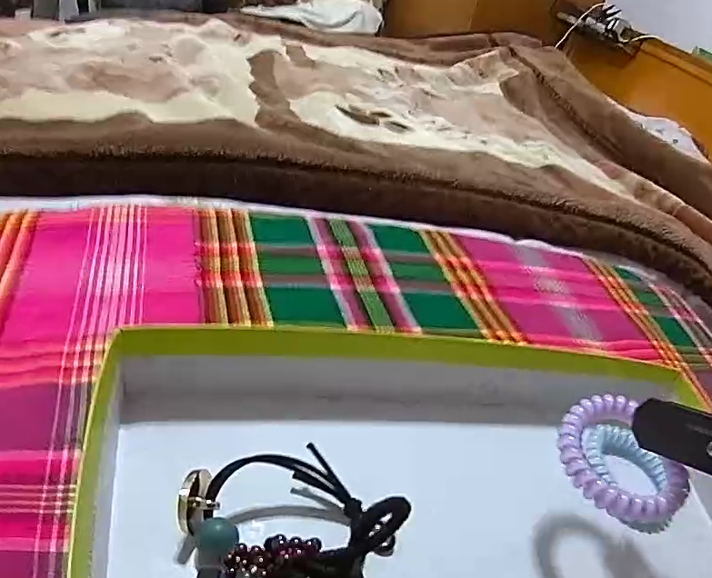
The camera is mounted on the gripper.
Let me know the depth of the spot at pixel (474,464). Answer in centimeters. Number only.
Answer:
21.1
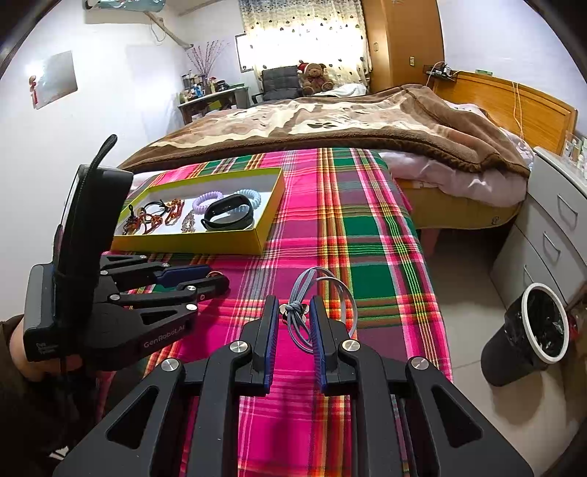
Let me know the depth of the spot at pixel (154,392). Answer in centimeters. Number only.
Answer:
5.3
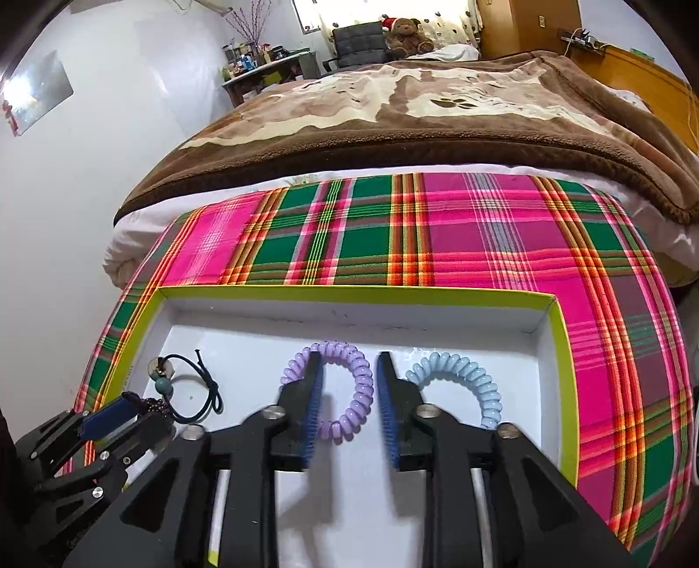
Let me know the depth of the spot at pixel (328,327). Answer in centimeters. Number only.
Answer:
15.6
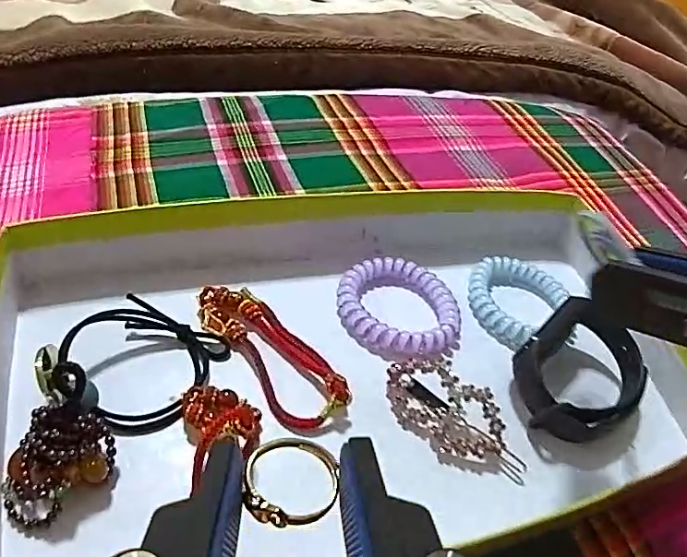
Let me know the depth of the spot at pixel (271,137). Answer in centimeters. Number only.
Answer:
32.9
